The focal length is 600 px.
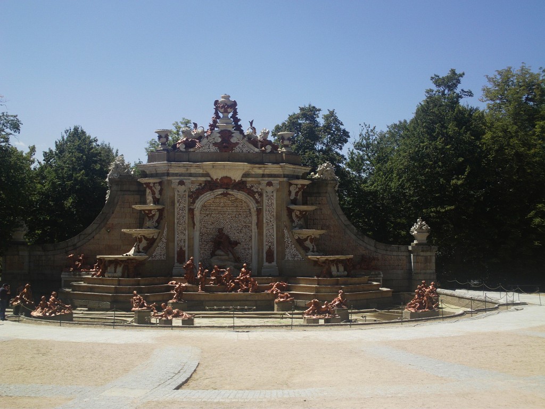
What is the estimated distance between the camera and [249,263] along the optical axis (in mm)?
29172

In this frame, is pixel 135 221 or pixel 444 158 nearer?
pixel 135 221

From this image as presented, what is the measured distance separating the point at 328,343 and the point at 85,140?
103ft

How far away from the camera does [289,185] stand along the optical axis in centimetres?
2958

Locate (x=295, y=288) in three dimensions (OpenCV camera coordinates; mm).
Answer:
(1022, 3813, 27078)

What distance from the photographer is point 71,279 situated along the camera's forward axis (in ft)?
93.9

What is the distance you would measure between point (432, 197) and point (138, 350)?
84.0 ft

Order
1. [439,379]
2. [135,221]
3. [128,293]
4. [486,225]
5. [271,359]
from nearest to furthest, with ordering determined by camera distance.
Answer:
[439,379] → [271,359] → [128,293] → [135,221] → [486,225]

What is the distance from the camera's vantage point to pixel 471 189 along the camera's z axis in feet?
119

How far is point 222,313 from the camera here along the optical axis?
24.4m

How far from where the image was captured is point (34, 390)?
1162 cm

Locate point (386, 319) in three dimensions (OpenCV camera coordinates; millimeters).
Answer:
(4467, 4487, 23438)

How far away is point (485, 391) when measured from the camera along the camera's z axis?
1141 centimetres

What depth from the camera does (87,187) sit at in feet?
130

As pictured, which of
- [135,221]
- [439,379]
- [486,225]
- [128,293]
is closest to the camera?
[439,379]

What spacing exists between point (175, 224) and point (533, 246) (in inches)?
815

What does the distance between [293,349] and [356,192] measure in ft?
83.6

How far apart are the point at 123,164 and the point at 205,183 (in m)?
5.19

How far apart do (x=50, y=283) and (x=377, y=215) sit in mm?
21090

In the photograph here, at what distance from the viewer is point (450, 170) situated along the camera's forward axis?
36.8 meters

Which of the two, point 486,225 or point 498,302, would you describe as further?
point 486,225

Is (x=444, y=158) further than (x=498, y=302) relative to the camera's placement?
Yes

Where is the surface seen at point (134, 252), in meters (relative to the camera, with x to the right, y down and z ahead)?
(-6.42, 2.25, 27.97)
